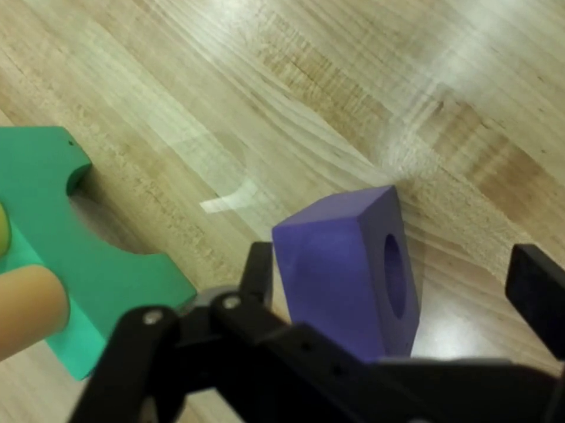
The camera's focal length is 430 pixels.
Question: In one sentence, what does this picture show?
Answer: A black robot gripper is positioned around a purple block with a hole in it on a wooden surface, with a green curved piece and an orange-tan cylinder to the left.

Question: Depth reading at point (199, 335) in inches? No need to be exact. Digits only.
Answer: 4

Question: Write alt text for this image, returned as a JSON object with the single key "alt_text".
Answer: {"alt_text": "View from above of a black gripper around a purple block with a hole, beside a green notched piece on a wooden surface"}

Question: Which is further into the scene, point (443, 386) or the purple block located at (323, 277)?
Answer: purple block located at (323, 277)

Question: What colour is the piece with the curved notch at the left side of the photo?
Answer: Green

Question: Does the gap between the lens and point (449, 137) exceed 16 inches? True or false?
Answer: False.

